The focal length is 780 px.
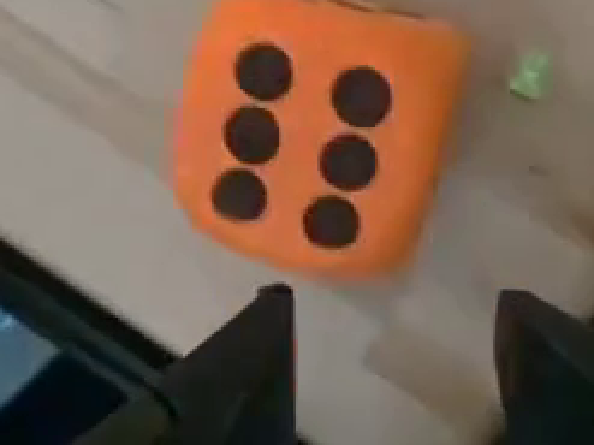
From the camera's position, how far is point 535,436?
0.306ft

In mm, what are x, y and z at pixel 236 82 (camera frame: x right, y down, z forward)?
(-17, -40, 225)

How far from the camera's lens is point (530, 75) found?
27.3cm

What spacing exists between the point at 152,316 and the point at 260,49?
0.539ft

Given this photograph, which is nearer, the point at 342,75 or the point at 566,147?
the point at 342,75

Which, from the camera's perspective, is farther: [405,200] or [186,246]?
[186,246]

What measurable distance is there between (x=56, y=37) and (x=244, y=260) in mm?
120

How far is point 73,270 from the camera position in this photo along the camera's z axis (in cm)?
35.3

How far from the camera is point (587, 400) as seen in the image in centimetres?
7.7

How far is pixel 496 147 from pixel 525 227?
0.032 meters

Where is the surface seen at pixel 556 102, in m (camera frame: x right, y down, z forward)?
(0.093, -0.043, 0.274)

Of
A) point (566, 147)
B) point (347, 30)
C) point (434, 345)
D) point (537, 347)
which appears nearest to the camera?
point (537, 347)

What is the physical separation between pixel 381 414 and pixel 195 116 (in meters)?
0.162

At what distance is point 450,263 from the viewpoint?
0.301 m

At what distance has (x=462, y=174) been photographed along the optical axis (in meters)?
0.291

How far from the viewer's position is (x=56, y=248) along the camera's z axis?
1.156ft

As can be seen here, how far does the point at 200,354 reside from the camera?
0.084 metres

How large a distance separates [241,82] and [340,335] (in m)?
0.136

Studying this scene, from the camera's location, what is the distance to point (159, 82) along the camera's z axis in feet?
1.034

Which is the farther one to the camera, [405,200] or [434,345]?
[434,345]

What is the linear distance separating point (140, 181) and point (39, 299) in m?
0.073

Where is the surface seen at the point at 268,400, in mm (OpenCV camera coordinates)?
(-3, 18, 82)

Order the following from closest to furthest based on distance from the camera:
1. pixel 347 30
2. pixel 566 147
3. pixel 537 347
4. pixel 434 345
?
pixel 537 347 < pixel 347 30 < pixel 566 147 < pixel 434 345
